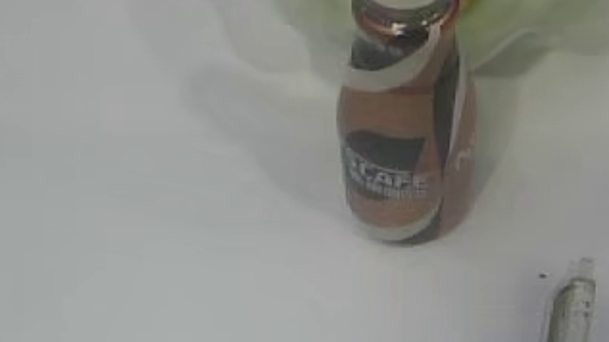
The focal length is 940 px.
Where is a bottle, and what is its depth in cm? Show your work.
Pixel: (410, 95)
Edge pixels: (346, 74), (467, 74)
Size in pixels = 467 − 346 = 121 px
Physical size ≈ 4.6 cm
Distance from the camera = focal length × physical size ÷ size in pixels = 940 × 4.6 ÷ 121 = 35.7 cm
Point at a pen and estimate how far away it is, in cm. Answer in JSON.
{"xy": [567, 327], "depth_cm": 39.9}
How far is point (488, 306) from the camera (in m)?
0.414
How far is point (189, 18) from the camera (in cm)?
51.0
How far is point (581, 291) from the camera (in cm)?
40.6
